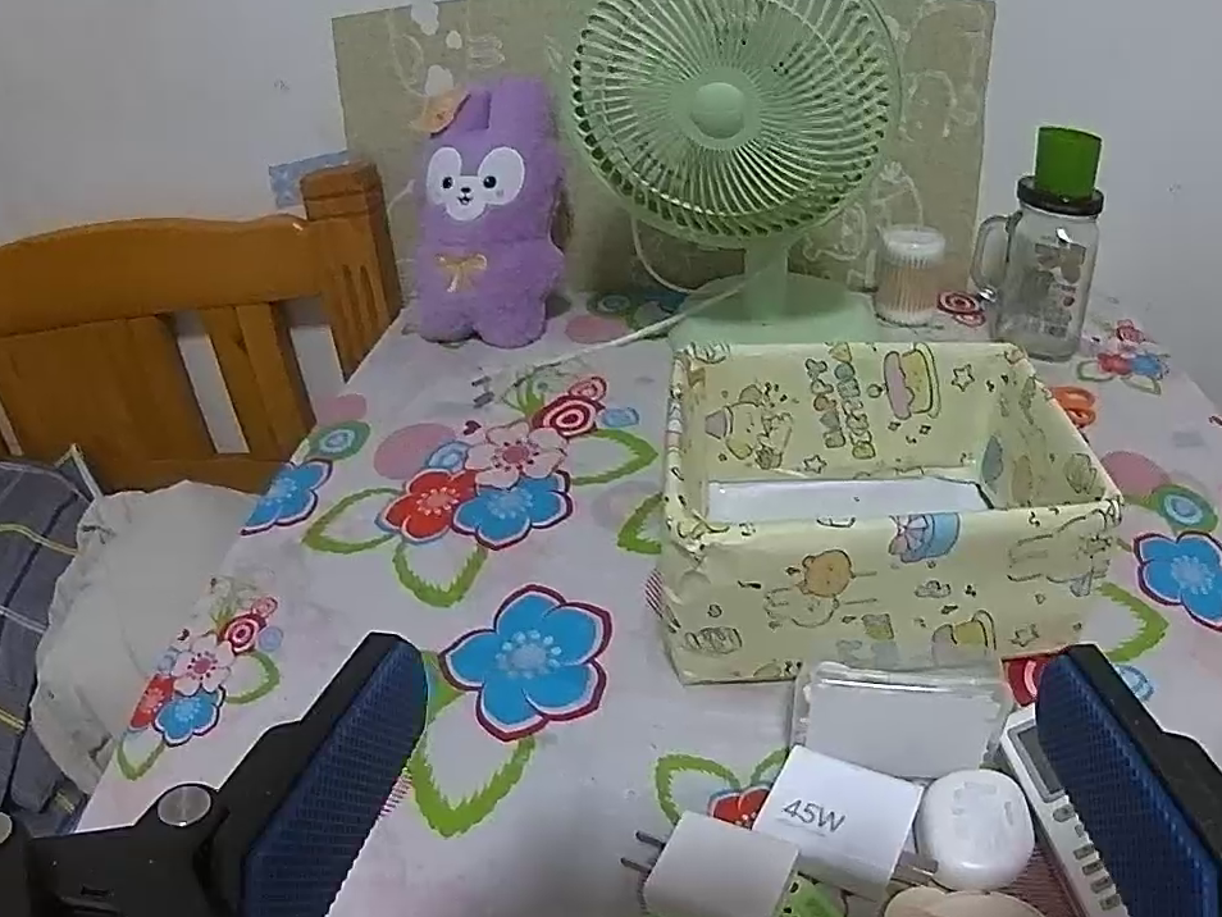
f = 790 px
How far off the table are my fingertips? 19.7 cm
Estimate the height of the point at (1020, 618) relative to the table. 3.7 cm
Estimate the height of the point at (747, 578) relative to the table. 8.0 cm
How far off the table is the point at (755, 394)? 7.2 cm
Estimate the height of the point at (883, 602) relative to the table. 5.9 cm
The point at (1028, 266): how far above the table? 7.8 cm
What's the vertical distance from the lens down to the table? 29.7 cm
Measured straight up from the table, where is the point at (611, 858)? 0.0 cm
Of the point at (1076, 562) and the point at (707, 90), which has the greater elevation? the point at (707, 90)
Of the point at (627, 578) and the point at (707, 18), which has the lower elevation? the point at (627, 578)
